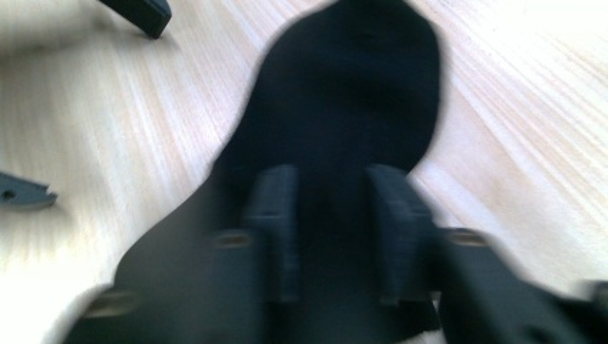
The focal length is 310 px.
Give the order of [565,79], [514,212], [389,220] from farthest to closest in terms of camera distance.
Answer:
[565,79] > [514,212] > [389,220]

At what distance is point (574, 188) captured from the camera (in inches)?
4.59

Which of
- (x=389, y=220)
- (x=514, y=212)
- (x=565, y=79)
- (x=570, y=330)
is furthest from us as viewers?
(x=565, y=79)

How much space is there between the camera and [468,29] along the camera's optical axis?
0.512 ft

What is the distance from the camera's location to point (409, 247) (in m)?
0.069

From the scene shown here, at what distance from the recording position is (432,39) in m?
0.152

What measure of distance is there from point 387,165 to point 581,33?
13.5 centimetres

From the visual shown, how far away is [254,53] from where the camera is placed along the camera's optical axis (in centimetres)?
15.9

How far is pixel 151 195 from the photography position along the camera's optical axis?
126 millimetres

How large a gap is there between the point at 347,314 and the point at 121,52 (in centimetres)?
16.8

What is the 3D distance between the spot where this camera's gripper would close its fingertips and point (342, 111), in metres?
0.033

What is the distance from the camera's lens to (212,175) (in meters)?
0.109

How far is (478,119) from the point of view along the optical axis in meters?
0.132

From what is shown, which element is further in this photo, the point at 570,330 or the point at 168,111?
the point at 168,111

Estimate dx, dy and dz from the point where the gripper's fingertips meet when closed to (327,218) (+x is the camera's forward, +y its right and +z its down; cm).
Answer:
(-1.6, -0.1, 0.8)

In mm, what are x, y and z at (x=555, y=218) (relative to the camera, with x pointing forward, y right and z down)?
(111, 91, 17)

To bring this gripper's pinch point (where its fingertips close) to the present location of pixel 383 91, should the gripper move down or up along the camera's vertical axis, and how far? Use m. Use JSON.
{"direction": "up", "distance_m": 0.039}

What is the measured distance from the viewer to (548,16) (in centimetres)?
15.8

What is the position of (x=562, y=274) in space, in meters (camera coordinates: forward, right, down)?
(0.103, 0.086, 0.034)

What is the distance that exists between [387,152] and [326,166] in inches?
0.89

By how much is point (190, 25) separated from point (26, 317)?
0.148 metres

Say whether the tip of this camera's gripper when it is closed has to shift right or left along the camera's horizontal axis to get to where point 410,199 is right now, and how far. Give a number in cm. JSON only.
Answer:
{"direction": "right", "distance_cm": 1.7}

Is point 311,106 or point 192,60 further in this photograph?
point 192,60

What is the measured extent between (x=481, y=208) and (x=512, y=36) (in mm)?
97

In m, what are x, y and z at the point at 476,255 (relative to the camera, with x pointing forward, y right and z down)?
(0.061, 0.034, 0.017)

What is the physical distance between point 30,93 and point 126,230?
0.295 feet

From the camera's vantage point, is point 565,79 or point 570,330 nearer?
point 570,330
